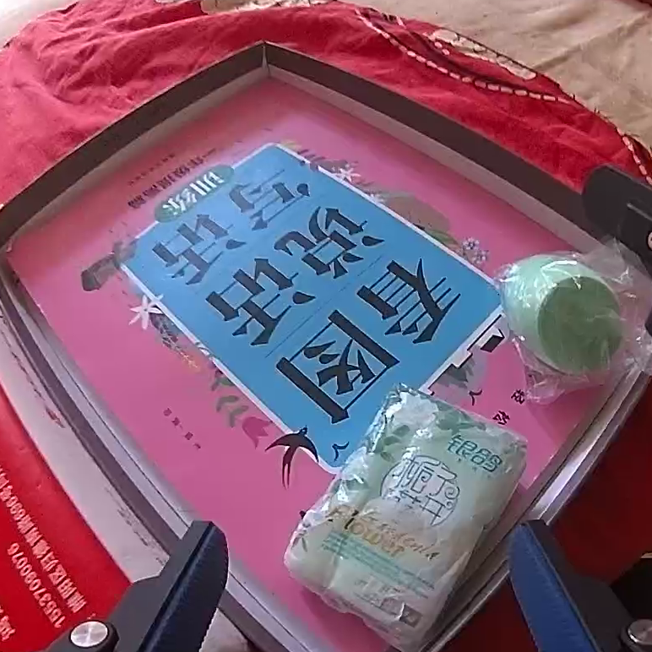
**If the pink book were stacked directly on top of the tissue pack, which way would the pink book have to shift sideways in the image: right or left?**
right

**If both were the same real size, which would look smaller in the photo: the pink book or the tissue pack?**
the pink book

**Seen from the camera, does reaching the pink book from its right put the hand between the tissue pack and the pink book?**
yes

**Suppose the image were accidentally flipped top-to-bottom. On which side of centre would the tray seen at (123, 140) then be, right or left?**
left

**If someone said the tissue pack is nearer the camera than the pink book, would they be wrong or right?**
right

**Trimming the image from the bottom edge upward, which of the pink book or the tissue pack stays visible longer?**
the pink book

